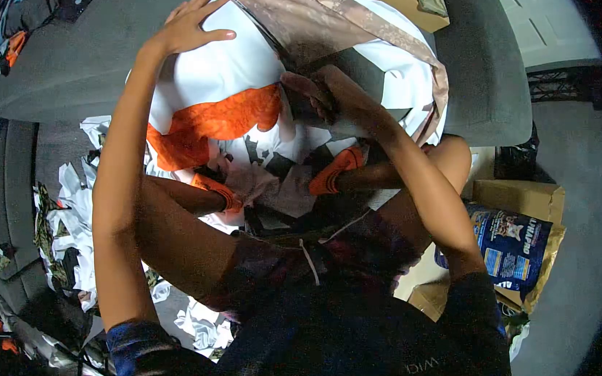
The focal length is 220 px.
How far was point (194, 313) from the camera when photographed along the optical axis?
0.70m

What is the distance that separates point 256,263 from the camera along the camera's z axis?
0.38 m

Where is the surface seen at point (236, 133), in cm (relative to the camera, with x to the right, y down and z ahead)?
(-17.6, -15.3, 58.8)

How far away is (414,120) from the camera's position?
0.38 meters

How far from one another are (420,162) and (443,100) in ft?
0.64

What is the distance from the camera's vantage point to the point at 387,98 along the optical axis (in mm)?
355

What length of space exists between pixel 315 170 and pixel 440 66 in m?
0.51

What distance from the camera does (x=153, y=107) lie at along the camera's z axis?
35.4 cm

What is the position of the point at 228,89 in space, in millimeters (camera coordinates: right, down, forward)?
(-116, -161, 325)

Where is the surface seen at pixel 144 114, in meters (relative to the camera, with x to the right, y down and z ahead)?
(-0.193, -0.093, 0.216)

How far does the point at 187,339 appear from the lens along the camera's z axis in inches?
29.43

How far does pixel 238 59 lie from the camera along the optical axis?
292 millimetres

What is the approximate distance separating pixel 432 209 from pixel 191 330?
940mm

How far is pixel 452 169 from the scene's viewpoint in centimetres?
40.5

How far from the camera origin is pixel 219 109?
0.41 m

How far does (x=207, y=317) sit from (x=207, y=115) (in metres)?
0.75
